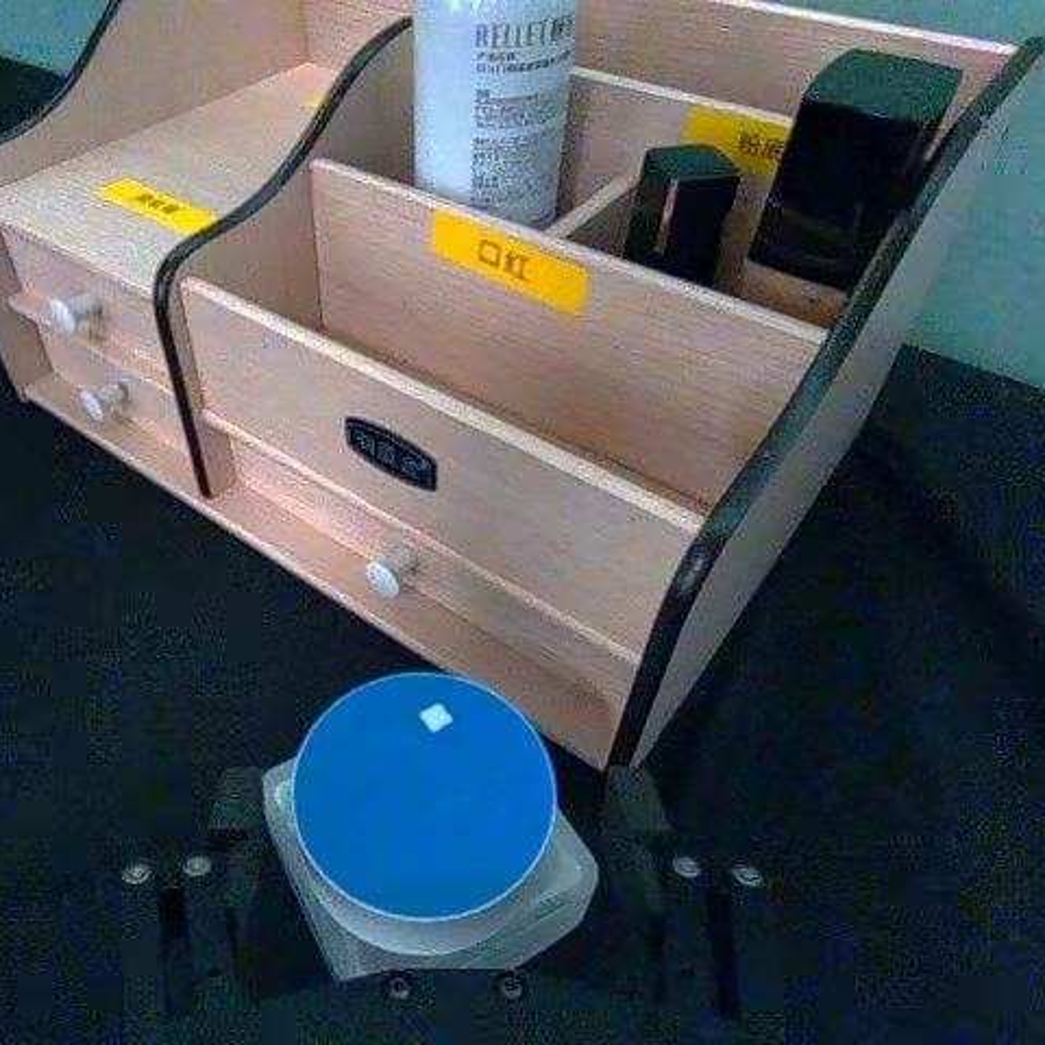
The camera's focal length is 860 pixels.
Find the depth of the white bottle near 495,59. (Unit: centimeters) 22.1 cm
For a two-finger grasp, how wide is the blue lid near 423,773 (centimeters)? 5.2 cm
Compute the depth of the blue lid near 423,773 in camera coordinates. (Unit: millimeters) 174 mm
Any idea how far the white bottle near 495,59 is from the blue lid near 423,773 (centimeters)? 17.9 cm
